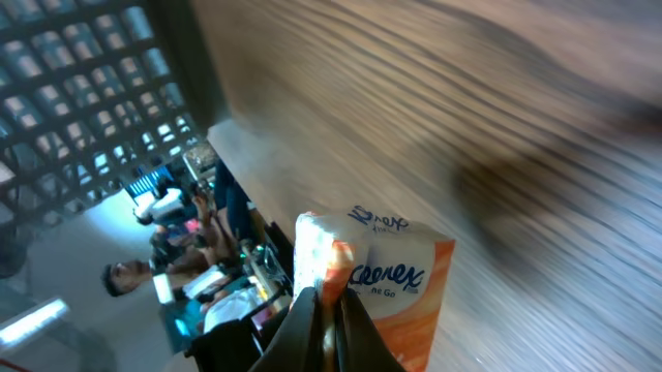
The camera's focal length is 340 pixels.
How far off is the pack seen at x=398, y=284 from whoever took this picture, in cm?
Its depth is about 9.8 centimeters.

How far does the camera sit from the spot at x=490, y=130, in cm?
I'd say 9.3 centimeters.

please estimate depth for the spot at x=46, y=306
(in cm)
The camera is 267.3 centimeters from the spot at x=46, y=306.

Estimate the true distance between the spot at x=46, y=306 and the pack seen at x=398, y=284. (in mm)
I'd say 3573 millimeters.

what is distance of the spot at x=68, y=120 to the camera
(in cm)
Roughly 29.8 centimeters.

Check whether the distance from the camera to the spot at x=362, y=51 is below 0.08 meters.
no

